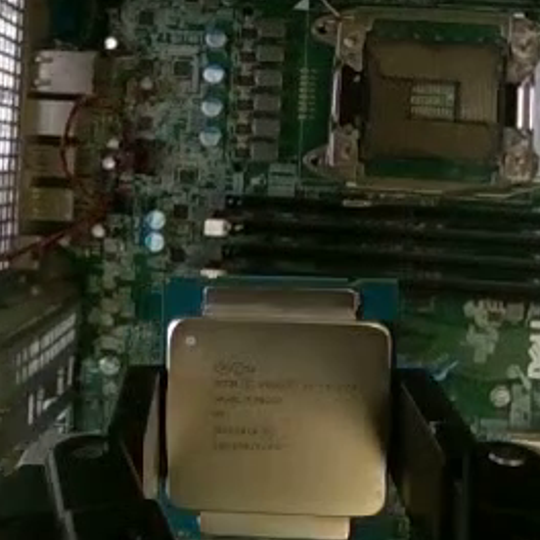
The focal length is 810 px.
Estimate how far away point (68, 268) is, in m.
0.35
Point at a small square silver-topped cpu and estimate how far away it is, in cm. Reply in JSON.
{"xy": [279, 406], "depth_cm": 13.6}
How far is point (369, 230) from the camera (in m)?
0.34
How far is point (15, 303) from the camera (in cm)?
29.6
